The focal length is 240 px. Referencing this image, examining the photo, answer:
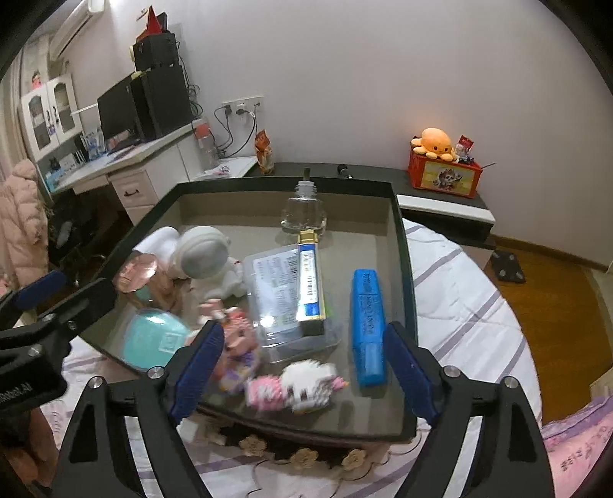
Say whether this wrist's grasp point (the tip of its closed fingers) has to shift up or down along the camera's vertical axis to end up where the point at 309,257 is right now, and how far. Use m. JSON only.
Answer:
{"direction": "up", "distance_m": 0.040}

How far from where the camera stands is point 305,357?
6.47 inches

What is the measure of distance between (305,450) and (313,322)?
0.081 metres

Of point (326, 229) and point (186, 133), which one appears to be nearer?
point (326, 229)

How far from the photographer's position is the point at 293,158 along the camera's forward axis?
118.5 cm

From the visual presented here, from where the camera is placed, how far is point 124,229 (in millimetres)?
1706

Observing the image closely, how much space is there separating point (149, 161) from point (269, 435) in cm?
108.5

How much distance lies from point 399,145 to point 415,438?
47.50 inches

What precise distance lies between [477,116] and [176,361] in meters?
1.367

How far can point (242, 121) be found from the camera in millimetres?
1073

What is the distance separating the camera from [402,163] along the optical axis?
3.490 ft

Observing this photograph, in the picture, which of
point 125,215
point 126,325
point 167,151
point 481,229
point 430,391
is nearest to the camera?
point 430,391

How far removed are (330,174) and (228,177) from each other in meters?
0.488

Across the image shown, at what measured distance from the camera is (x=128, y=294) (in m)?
0.155

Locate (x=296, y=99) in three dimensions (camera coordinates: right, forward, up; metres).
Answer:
(-0.025, 0.952, 0.795)

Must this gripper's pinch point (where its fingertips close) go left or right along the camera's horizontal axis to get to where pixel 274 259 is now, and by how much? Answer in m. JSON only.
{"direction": "left", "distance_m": 0.024}

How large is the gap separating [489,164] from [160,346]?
4.829ft

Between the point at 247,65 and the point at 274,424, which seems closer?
the point at 274,424

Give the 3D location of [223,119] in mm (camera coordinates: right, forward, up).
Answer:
(-432, 1073, 787)

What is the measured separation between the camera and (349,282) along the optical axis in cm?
21.2

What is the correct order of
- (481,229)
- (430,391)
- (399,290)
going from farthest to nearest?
(481,229), (399,290), (430,391)

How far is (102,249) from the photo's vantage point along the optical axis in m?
1.524

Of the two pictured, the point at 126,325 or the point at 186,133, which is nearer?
the point at 126,325

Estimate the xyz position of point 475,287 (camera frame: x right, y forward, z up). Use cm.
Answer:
(17.5, 19.1, -2.5)

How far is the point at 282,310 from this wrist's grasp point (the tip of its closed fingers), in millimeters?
33

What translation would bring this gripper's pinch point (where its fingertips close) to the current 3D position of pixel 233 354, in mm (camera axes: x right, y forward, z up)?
(-39, -7, -16)

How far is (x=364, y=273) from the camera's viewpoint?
0.662 ft
